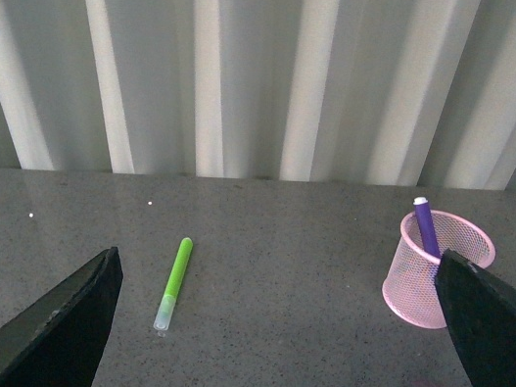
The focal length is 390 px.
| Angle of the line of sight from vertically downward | 58° |
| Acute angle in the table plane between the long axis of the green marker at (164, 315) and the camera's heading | 2° |
